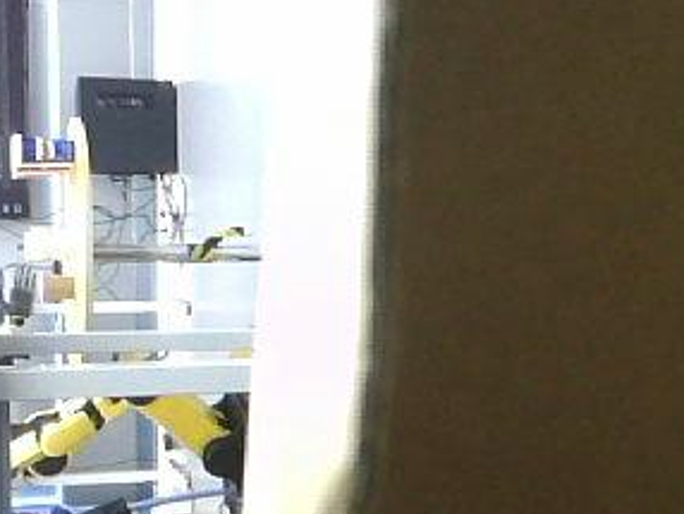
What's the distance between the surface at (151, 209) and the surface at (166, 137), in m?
0.30 m

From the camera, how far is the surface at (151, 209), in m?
4.73 m

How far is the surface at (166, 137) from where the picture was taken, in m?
4.77 m

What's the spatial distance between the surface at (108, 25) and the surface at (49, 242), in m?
1.46 m

